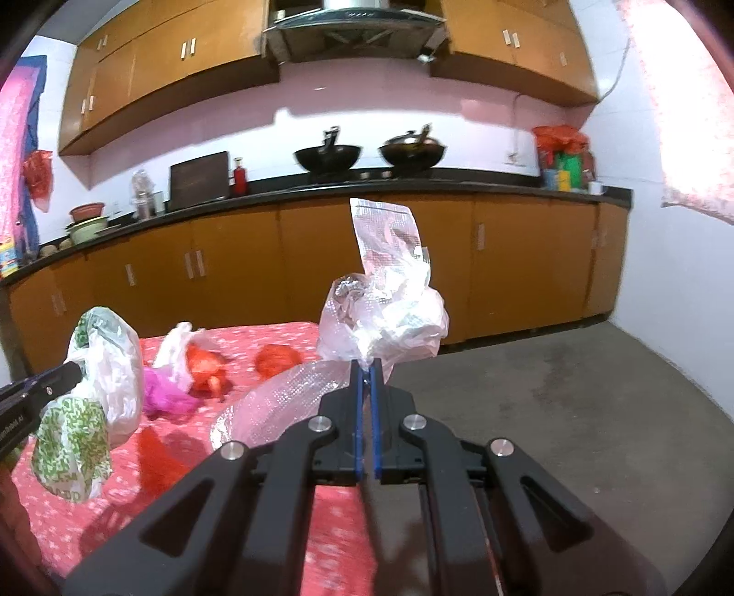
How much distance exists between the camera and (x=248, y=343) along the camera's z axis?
1.610 ft

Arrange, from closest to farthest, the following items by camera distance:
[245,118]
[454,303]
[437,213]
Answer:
1. [437,213]
2. [454,303]
3. [245,118]

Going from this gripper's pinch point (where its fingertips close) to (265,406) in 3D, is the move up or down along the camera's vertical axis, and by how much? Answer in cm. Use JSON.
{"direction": "down", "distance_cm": 1.9}

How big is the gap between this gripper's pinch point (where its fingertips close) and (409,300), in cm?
4.1

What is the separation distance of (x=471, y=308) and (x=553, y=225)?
1.921 feet

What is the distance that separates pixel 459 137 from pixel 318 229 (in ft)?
3.664

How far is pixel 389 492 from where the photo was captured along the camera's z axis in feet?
2.185

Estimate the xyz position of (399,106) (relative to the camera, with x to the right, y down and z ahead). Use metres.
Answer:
(0.197, -1.126, 1.358)

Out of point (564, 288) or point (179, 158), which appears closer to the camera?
point (564, 288)

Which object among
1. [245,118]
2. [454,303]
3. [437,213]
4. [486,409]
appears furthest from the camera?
[245,118]

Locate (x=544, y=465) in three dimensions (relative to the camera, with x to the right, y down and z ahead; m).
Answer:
(0.567, 0.527, 0.643)

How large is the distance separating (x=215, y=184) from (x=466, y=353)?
1.653 metres

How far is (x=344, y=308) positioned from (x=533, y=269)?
4.314ft

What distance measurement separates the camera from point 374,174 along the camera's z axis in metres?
1.158

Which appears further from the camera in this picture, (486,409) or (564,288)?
(564,288)

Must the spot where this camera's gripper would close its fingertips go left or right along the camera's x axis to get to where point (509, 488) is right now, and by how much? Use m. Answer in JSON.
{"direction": "right", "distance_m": 0.034}

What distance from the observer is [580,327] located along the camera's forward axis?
136.8 centimetres

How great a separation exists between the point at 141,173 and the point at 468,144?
1959mm

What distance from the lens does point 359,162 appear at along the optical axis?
1.459 meters

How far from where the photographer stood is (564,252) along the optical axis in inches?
45.19

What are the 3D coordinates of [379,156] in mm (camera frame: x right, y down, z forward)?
(80, -809, 1455)

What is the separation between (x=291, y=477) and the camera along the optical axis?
0.057 metres

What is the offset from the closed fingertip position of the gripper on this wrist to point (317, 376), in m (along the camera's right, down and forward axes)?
(-0.024, 0.000, 0.000)

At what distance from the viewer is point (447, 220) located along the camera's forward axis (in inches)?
41.68

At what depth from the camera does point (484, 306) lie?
1.217 metres

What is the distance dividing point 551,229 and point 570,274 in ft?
0.973
